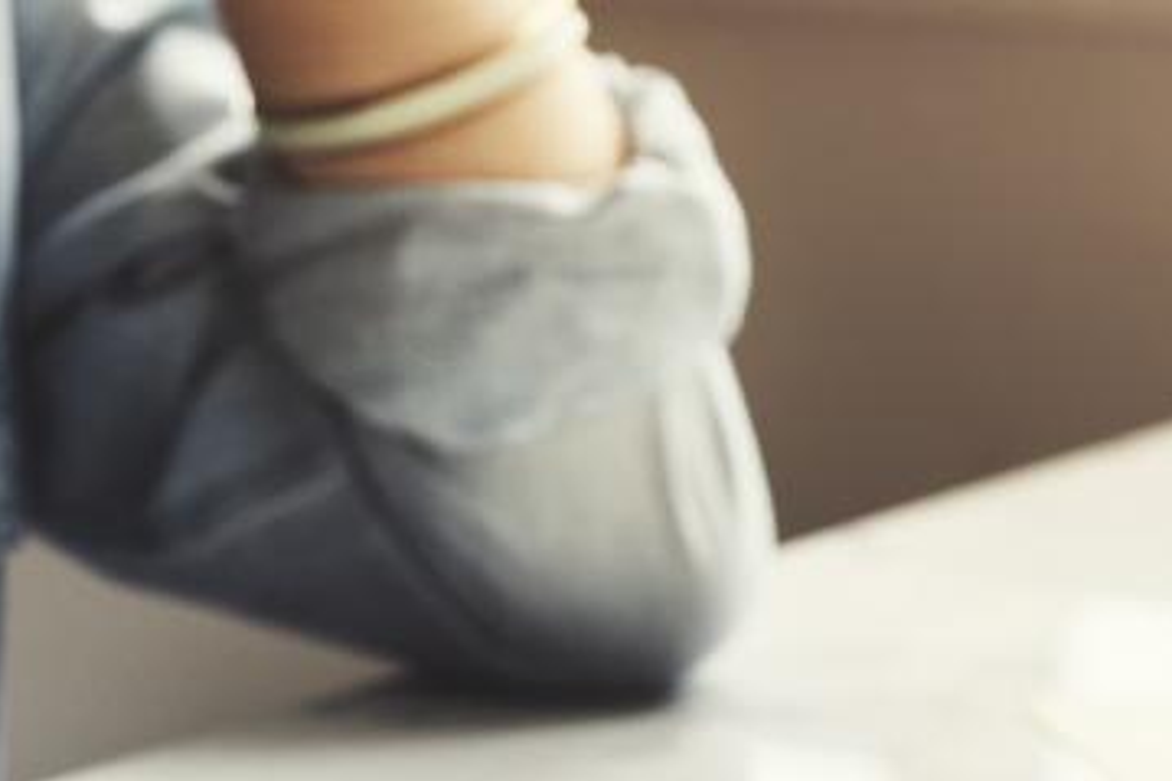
The shirt cuff — depth?
[a] 97.6 centimetres [b] 68.7 centimetres
[a]

is the point at (132, 413) closer than 60 centimetres to the camera
[a] No [b] Yes
[a]

If I'm looking through this camera, how far away is the point at (514, 432)?
[a] 157.3 centimetres [b] 98.7 centimetres
[b]

The point at (354, 570) is how far from the camera?
[a] 29.6 centimetres [b] 15.9 centimetres [c] 101.9 centimetres [d] 54.9 centimetres
[c]

Depth of the point at (328, 439) from the viewer?
[a] 307.9 centimetres [b] 58.3 centimetres [c] 176.8 centimetres [d] 101.6 centimetres
[d]

